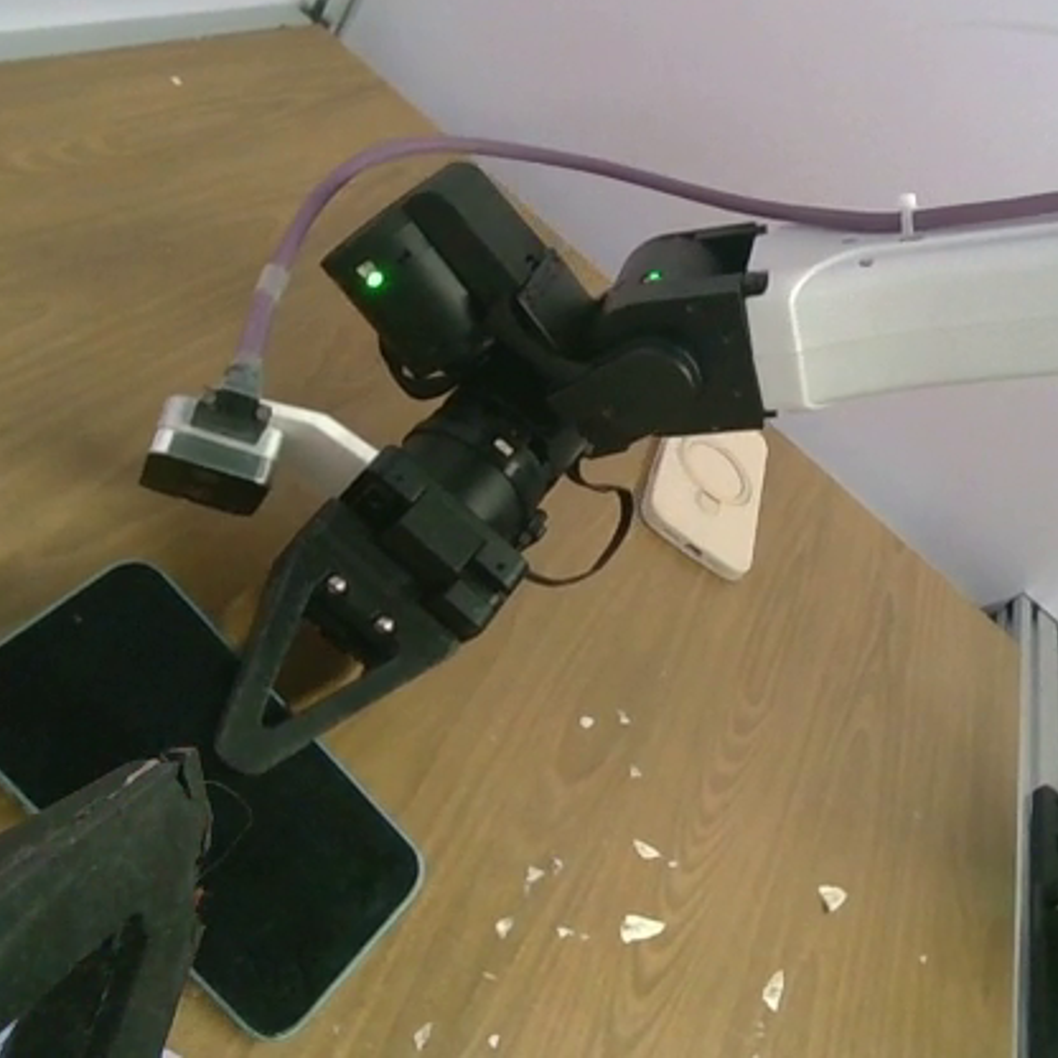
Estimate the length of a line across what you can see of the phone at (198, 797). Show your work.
Real span ≈ 14.9 cm
Edges: (31, 624), (357, 961)
Span in the image = sqrt((357 - 31)^2 + (961 - 624)^2) = 469 px
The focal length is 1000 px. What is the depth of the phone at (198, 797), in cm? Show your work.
Depth = focal length * real span / span in the image = 1000 * 14.9 / 469 = 31.8 cm
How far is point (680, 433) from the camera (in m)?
0.37
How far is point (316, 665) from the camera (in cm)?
38.3
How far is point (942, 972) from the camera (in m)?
0.49
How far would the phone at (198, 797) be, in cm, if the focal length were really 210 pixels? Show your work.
Depth = focal length * real span / span in the image = 210 * 14.9 / 469 = 6.7 cm
